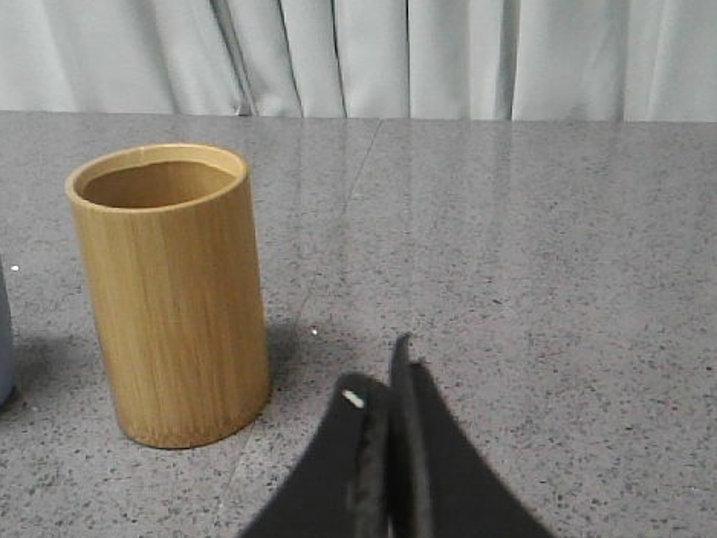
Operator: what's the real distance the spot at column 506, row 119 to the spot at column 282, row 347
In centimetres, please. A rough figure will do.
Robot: 45 cm
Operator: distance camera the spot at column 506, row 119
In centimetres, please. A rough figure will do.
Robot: 79 cm
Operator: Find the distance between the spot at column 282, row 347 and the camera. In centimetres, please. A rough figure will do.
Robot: 45 cm
